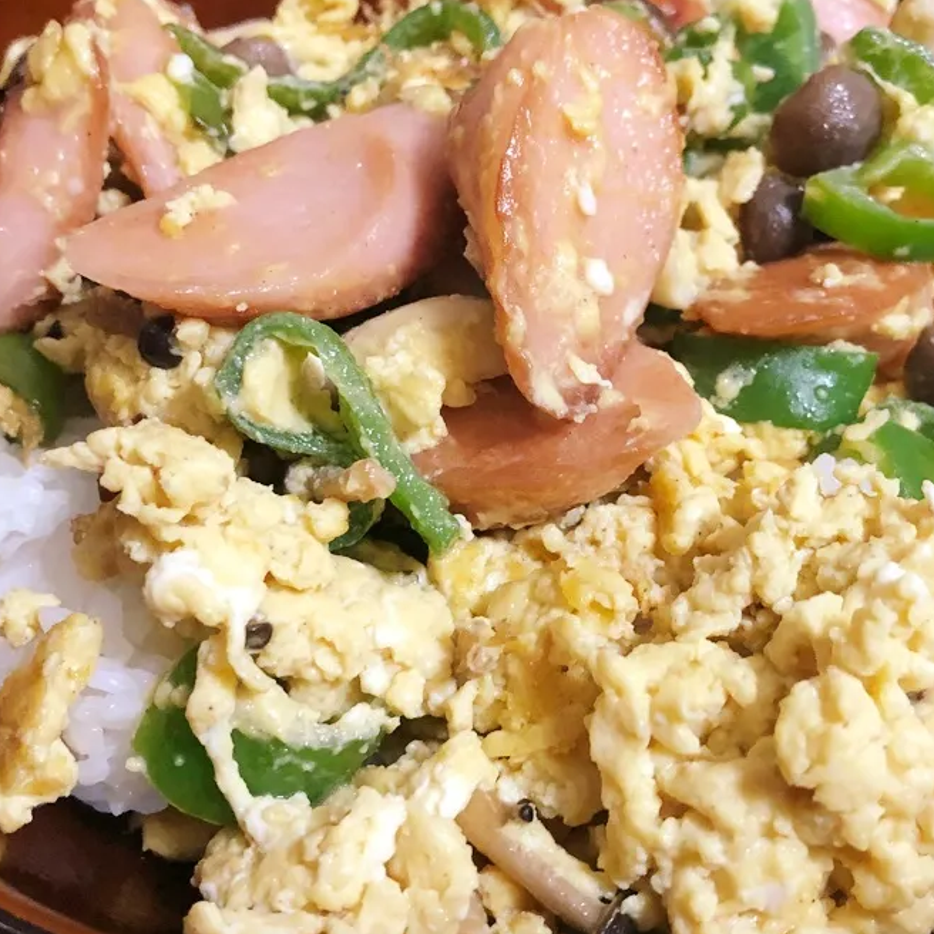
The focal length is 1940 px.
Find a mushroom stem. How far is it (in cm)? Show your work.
Position in the image: (534, 863)
Opposite edges: (467, 805), (604, 921)
Apparent size = sqrt((604 - 467)**2 + (921 - 805)**2) = 180 px
Physical size ~ 1.8 cm
Distance = focal length * physical size / apparent size = 1940 * 1.8 / 180 = 19.4 cm
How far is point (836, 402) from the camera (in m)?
0.222
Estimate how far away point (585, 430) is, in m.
0.208
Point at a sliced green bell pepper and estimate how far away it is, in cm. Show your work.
Position in the image: (251, 759)
Opposite edges: (134, 742), (350, 776)
Apparent size = sqrt((350 - 134)**2 + (776 - 742)**2) = 219 px
Physical size ~ 2.2 cm
Distance = focal length * physical size / apparent size = 1940 * 2.2 / 219 = 19.5 cm
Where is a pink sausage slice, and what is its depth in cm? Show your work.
Position in the image: (570, 197)
Opposite edges: (561, 416), (575, 12)
Apparent size = sqrt((575 - 561)**2 + (416 - 12)**2) = 404 px
Physical size ~ 4.4 cm
Distance = focal length * physical size / apparent size = 1940 * 4.4 / 404 = 21.1 cm
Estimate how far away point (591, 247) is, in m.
0.212
